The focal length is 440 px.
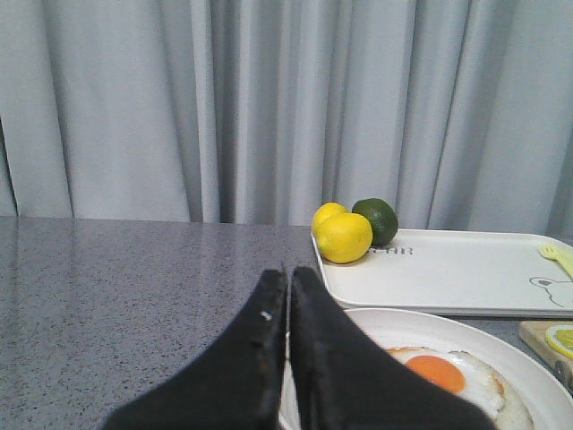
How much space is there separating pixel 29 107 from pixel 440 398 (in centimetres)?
76.2

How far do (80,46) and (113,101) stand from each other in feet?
0.326

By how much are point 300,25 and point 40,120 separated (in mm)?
433

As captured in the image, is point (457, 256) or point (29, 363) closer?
point (29, 363)

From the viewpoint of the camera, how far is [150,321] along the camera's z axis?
415 millimetres

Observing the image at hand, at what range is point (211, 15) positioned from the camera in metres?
0.694

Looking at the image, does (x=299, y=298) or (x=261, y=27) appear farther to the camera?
(x=261, y=27)

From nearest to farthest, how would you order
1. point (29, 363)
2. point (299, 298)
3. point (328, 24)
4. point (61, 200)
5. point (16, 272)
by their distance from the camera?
point (299, 298)
point (29, 363)
point (16, 272)
point (328, 24)
point (61, 200)

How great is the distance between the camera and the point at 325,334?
3.16 inches

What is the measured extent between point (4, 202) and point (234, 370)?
801 mm

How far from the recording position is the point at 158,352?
36.4 cm

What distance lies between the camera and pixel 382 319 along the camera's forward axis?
1.283ft

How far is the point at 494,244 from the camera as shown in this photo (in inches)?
26.53

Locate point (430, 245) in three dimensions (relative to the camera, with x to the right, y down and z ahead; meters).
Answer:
(0.214, 0.075, 0.658)

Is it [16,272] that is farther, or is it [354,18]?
[354,18]

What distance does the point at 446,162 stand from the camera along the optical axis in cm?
73.8

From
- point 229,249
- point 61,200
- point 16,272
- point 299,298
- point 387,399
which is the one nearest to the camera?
point 387,399

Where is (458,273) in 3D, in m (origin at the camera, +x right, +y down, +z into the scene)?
(0.215, 0.099, 0.553)

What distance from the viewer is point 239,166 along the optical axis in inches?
29.32

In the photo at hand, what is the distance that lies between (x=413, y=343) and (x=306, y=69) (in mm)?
466

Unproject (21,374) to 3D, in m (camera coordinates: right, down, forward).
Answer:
(-0.198, 0.134, 0.330)

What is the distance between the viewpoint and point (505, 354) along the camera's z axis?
0.341 meters

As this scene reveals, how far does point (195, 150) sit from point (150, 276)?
0.948 ft
